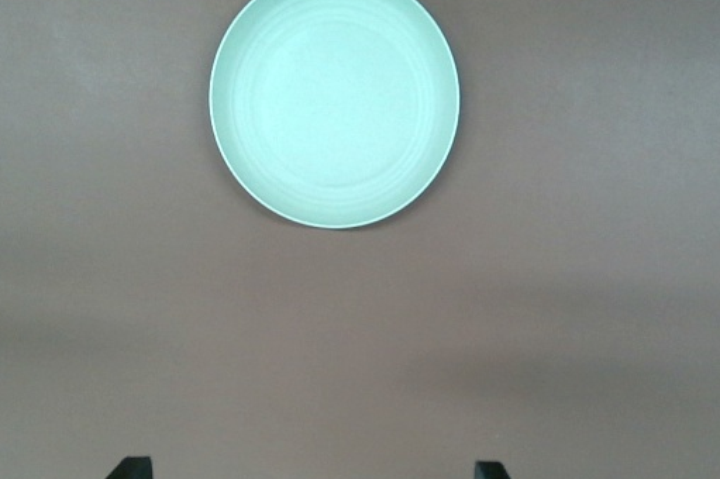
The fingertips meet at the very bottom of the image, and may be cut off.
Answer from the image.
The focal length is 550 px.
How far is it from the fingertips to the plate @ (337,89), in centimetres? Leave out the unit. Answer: 41.5
